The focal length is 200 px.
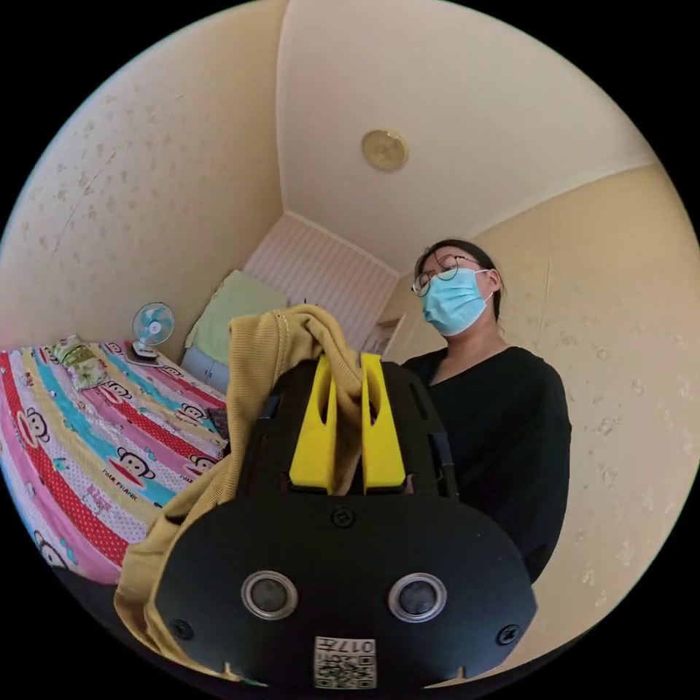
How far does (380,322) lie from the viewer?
3.121m

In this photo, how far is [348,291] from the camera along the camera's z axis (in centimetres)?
310.0

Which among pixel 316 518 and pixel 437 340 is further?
pixel 437 340

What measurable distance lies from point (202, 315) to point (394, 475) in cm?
303.1

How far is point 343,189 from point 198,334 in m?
2.608

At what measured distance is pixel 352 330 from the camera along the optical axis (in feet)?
10.264

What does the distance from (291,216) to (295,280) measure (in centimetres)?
118.7

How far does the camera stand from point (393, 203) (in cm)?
201.2

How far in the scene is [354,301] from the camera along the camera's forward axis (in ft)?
10.247

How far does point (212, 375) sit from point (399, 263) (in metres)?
3.158

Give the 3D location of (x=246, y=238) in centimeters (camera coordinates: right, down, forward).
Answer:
(-147.6, -162.2, 233.2)

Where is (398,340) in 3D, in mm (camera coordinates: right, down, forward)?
(493, -175, 2239)

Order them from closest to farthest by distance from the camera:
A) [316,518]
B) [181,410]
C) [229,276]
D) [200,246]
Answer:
[316,518]
[181,410]
[200,246]
[229,276]

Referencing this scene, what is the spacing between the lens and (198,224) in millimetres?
1331

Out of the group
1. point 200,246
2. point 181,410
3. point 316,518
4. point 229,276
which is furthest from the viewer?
point 229,276

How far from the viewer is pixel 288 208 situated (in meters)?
2.754

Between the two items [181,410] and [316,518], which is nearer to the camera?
[316,518]

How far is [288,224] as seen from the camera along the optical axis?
2.864 metres

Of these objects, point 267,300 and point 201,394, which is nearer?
point 201,394

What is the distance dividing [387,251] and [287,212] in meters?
1.806

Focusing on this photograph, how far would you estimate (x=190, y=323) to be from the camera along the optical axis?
6.900ft

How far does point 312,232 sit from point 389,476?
3627 mm

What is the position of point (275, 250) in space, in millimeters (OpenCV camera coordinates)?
(-1219, -1660, 2833)
